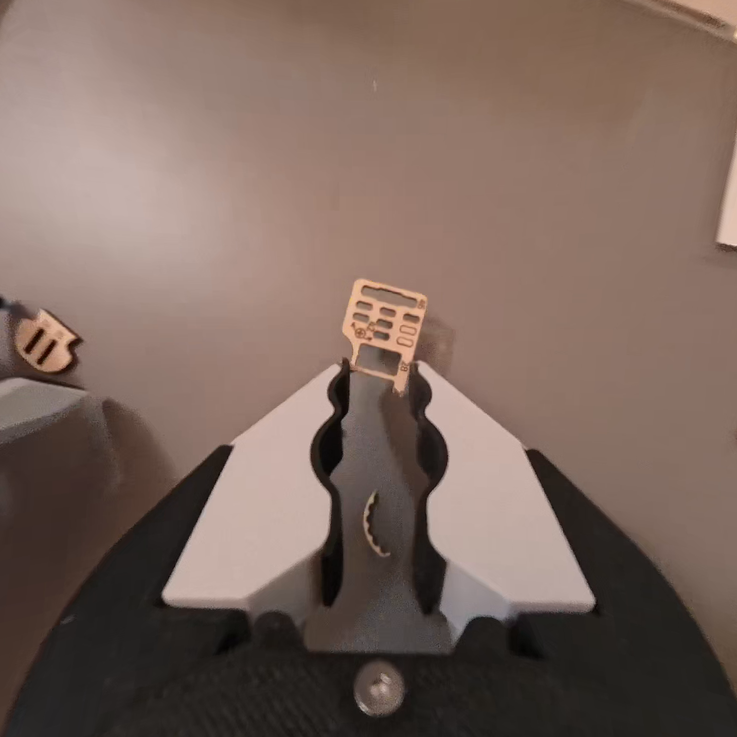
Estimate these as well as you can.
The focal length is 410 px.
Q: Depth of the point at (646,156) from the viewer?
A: Roughly 168 millimetres from the viewpoint.
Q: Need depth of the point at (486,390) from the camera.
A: Looks like 168 millimetres.
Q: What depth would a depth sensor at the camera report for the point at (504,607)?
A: Around 60 millimetres.
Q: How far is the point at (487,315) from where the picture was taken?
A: Depth: 170 millimetres.
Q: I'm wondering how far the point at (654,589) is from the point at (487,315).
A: About 122 millimetres apart.
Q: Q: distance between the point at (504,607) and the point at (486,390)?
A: Best guess: 115 millimetres.
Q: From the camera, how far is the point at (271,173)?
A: 184 millimetres, roughly.
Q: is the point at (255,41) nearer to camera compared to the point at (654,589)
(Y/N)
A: N
